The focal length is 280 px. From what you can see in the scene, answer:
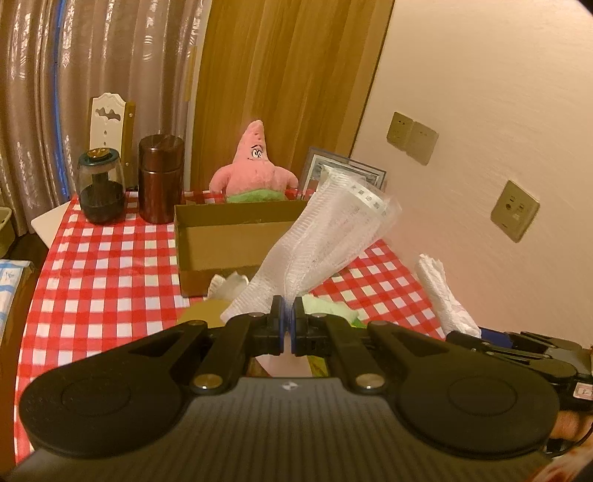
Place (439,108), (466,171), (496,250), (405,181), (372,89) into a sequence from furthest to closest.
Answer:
(372,89) > (405,181) > (439,108) > (466,171) > (496,250)

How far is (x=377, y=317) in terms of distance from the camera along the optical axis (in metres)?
0.517

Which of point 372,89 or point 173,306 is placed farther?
point 372,89

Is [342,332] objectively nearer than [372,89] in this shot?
Yes

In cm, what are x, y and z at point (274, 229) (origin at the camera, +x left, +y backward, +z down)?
(3.7, -68.4, -1.4)

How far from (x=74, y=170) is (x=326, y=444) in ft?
5.963

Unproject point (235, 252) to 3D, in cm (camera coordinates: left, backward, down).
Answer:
(11.7, -58.9, 3.8)

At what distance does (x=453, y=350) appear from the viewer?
0.066 m

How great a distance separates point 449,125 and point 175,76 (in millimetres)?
1335

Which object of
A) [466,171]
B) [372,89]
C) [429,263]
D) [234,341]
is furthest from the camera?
[372,89]

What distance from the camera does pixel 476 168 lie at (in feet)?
1.530

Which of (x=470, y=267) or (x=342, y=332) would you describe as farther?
(x=470, y=267)

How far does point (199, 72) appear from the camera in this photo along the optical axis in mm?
569

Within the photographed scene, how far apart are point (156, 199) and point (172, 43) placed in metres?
1.085

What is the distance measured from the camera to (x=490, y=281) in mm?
446

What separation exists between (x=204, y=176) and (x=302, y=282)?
0.686m

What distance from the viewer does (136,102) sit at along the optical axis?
1208mm

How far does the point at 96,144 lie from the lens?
3.343 feet

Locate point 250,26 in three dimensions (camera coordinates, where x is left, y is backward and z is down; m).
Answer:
(0.097, -0.532, -0.510)

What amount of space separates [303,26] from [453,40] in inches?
14.92

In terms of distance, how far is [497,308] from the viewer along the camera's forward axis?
425 mm

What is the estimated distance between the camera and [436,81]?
52.3 centimetres

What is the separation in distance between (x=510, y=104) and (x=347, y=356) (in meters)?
0.578
